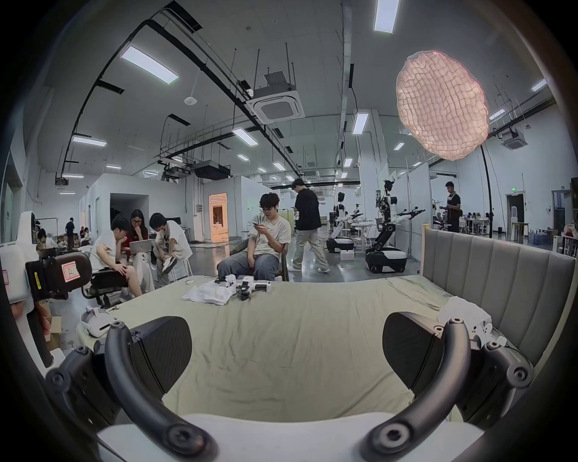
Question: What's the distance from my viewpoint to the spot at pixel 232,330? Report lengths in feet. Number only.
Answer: 2.1

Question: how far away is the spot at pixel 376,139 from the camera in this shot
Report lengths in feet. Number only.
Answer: 17.4

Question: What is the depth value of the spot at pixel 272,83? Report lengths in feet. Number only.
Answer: 12.8

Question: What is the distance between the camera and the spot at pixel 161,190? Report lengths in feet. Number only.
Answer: 20.0

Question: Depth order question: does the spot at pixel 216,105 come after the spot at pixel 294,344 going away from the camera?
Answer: Yes.

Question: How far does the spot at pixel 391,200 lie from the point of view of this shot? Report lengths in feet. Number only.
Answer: 7.6

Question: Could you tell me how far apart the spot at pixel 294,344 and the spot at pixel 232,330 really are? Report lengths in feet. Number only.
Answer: 0.9

